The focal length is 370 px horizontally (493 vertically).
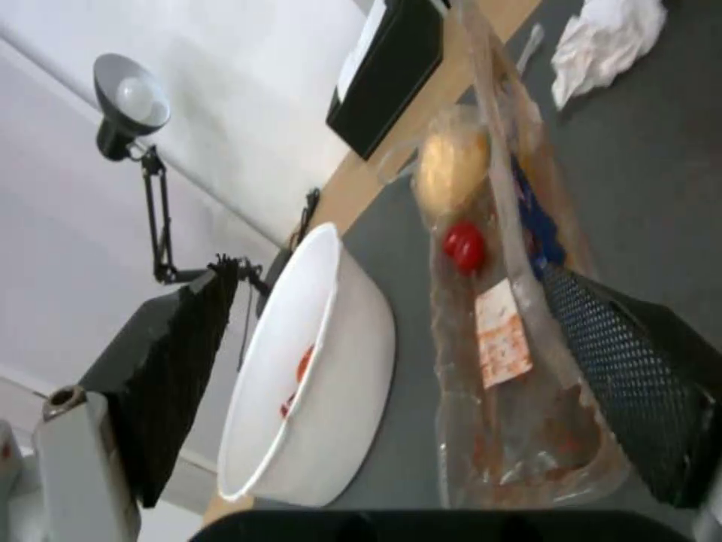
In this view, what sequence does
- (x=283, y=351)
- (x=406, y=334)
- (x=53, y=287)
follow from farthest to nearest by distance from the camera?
(x=53, y=287), (x=283, y=351), (x=406, y=334)

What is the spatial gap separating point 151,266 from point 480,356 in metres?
1.036

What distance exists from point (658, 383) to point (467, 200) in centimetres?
27.4

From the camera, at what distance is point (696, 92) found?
212mm

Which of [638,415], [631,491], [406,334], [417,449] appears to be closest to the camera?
[638,415]

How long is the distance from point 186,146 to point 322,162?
37.3 cm

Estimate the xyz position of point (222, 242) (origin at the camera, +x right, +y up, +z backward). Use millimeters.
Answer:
(-428, 67, -1112)

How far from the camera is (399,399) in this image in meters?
0.330

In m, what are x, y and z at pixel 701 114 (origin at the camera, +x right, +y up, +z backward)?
(0.189, 0.066, -0.205)

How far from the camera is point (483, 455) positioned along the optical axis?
0.224m

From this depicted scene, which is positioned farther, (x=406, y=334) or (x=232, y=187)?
(x=232, y=187)

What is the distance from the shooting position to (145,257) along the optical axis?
3.356ft

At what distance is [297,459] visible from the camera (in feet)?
0.969

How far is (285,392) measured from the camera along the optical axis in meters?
0.474

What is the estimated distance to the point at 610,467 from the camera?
17.6cm

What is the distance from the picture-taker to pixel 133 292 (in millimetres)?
1007

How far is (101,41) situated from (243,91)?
0.324 m

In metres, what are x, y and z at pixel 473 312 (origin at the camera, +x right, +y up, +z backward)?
(0.084, -0.023, -0.279)

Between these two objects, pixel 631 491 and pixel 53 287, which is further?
pixel 53 287

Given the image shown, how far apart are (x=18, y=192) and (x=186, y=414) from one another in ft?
3.672

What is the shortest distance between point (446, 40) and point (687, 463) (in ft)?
2.025

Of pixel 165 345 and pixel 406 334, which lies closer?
pixel 165 345

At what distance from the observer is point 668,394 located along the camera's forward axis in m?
0.074
